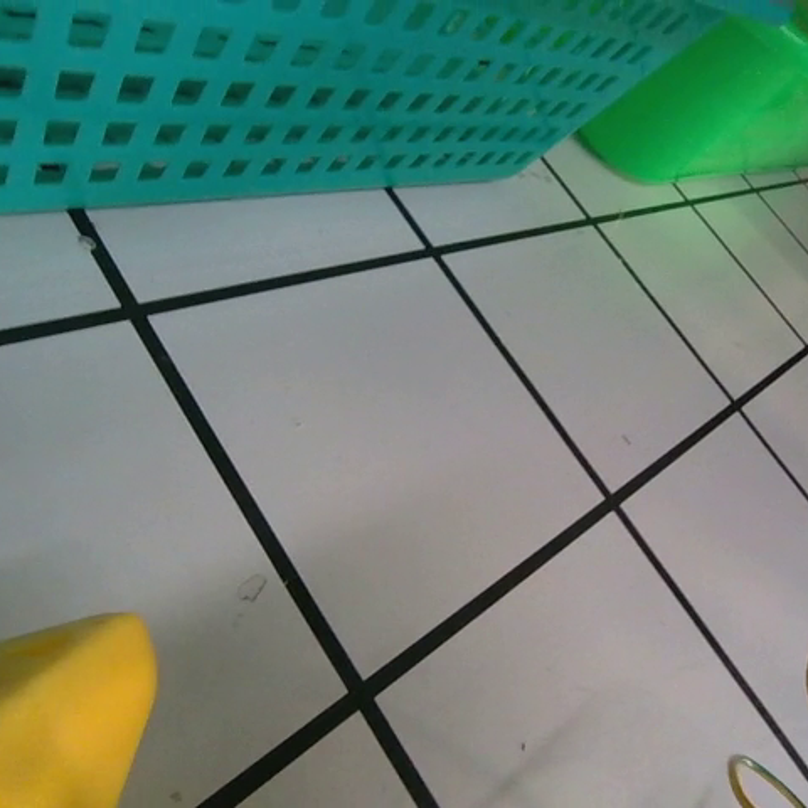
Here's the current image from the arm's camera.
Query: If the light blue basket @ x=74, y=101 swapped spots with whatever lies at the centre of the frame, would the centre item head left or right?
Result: left
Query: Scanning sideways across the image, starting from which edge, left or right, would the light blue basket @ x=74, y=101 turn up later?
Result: right
